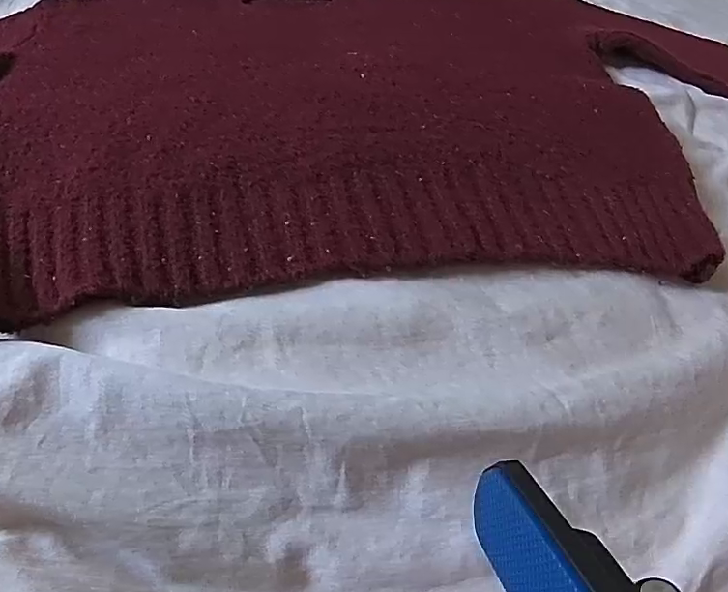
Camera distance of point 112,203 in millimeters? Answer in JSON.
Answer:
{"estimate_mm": 257}
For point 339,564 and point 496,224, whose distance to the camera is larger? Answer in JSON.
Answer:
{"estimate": "point 496,224"}
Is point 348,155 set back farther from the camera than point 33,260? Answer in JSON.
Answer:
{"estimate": true}
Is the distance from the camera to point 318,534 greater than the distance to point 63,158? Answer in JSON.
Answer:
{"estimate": false}
